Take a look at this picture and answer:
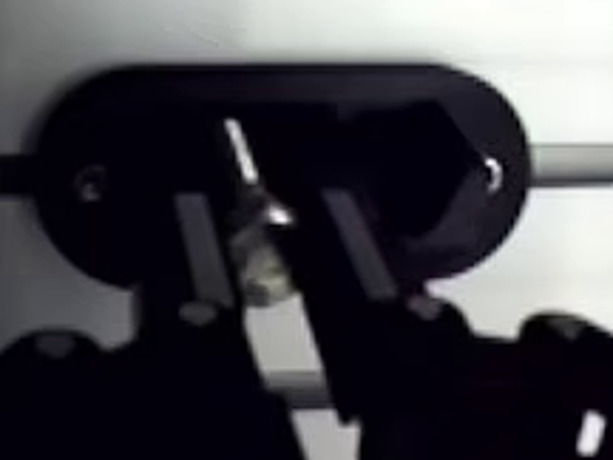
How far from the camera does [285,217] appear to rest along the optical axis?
0.18 m

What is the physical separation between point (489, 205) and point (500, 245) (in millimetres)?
11

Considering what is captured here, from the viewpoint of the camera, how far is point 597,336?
0.14 m

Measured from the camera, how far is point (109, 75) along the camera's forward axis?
0.21m

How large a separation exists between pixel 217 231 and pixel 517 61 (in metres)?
0.10

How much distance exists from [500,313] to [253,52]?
3.29 inches

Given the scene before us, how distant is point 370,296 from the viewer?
152mm

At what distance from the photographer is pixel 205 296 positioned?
0.15 metres

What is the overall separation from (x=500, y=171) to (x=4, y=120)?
0.341 feet

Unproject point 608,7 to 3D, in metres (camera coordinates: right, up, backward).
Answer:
(0.070, 0.048, -0.236)

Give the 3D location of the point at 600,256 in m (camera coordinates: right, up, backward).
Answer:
(0.070, -0.007, -0.252)

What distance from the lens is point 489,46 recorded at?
0.761 feet

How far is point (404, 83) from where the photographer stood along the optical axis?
22.2cm

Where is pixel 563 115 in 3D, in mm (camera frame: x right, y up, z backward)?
(58, 25, -240)

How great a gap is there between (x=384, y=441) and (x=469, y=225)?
0.09 m

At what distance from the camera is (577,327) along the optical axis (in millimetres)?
144

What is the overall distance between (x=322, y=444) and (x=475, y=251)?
0.06 m

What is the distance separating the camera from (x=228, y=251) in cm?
16.2
